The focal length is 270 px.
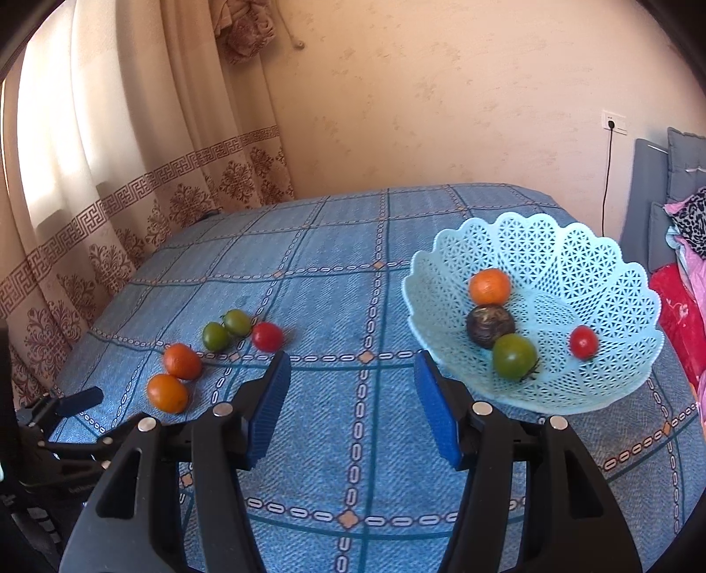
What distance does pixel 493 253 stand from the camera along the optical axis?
247mm

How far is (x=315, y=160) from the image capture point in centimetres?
107.4

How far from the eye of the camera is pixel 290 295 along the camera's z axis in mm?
301

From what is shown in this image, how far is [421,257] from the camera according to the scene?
8.89 inches

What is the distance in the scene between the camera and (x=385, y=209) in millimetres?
445

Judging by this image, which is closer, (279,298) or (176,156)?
(279,298)

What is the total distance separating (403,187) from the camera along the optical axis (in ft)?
1.734

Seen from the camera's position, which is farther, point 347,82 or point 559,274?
point 347,82

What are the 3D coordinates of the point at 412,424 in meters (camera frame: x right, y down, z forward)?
(0.042, 0.092, 0.165)

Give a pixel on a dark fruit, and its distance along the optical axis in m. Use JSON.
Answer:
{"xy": [490, 326], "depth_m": 0.183}

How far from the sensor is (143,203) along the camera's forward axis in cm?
46.3

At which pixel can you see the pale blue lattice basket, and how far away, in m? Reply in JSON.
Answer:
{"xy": [569, 260], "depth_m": 0.203}

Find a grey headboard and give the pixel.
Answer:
(658, 207)

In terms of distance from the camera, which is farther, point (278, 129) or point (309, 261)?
point (278, 129)

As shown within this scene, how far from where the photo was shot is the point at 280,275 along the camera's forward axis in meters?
0.337

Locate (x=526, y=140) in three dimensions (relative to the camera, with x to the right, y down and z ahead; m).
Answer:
(0.722, -0.609, 0.812)

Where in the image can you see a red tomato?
(583, 342)

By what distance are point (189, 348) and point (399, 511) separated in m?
0.224

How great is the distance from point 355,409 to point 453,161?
1072 millimetres

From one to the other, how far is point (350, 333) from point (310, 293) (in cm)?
8.0

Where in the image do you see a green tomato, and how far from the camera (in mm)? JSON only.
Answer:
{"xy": [514, 356], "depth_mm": 149}

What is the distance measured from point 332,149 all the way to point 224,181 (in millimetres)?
497
